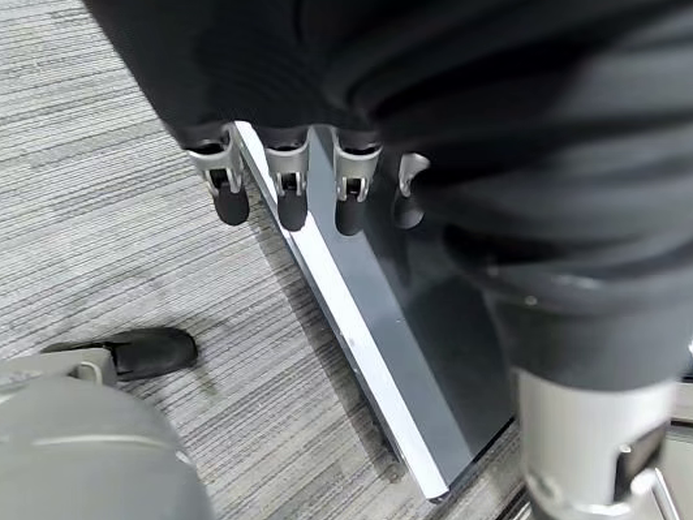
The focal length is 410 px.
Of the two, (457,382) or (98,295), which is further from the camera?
(457,382)

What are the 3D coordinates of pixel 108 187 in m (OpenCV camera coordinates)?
(-0.335, -0.102, 0.590)

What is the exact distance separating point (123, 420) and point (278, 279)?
48.1cm

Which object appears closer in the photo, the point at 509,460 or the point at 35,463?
the point at 35,463

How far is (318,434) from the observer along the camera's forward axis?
26.35 inches

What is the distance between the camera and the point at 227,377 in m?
0.62

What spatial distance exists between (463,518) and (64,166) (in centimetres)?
89.6

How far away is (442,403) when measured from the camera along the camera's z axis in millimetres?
599

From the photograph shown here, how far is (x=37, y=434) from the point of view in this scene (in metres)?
0.18

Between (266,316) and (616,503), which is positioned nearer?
(616,503)

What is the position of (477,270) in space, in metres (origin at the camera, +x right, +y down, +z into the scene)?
(0.020, 0.002, 0.063)

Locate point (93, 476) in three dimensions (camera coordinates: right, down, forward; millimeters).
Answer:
(-98, 84, 156)

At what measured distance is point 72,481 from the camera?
153 millimetres

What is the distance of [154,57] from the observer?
0.08m

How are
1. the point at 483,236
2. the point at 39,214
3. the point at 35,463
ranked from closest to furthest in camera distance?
the point at 483,236, the point at 35,463, the point at 39,214

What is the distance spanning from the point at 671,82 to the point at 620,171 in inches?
0.40

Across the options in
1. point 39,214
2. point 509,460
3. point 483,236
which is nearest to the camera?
point 483,236

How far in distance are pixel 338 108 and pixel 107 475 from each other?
0.543ft

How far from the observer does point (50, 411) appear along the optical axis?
206mm

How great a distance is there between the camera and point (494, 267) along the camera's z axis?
60 millimetres

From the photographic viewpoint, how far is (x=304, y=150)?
0.17m

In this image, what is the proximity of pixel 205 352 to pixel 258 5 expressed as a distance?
612 mm

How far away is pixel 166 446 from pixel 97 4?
180 millimetres
